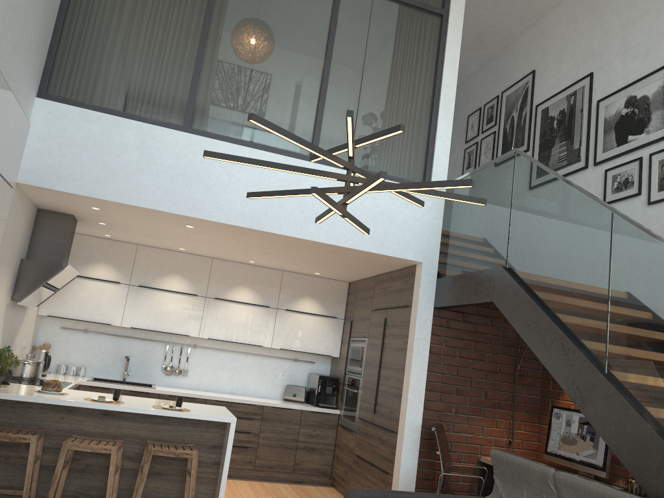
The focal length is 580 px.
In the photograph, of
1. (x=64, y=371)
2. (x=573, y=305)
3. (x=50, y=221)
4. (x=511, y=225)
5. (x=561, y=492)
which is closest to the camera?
(x=561, y=492)

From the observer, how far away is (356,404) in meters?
6.61

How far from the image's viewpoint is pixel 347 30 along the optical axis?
548cm

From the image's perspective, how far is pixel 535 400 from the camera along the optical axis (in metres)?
5.45

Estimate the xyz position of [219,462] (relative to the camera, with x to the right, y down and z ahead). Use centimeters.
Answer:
(-93, 176, 474)

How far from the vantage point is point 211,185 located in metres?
4.83

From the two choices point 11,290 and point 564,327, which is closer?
point 564,327

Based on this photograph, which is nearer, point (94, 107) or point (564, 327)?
point (564, 327)

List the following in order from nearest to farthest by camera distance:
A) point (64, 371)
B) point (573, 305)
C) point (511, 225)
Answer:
point (573, 305) → point (511, 225) → point (64, 371)

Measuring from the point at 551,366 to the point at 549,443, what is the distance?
1746 millimetres

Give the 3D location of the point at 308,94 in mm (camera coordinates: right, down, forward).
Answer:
(-217, -1415, 5262)

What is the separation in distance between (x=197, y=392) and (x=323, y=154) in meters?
4.86

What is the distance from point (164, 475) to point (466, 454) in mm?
2616

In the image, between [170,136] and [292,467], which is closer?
[170,136]

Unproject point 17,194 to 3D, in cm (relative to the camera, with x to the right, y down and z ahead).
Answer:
(-249, -43, 455)

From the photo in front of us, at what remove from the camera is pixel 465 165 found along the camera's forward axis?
7783 mm

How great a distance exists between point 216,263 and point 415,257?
8.60 feet

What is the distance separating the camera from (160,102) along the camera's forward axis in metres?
4.85

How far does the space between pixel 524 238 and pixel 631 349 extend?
4.25ft

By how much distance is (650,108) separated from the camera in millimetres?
4792

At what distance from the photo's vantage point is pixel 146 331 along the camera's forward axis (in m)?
6.77

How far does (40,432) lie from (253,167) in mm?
2628

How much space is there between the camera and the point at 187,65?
16.3ft
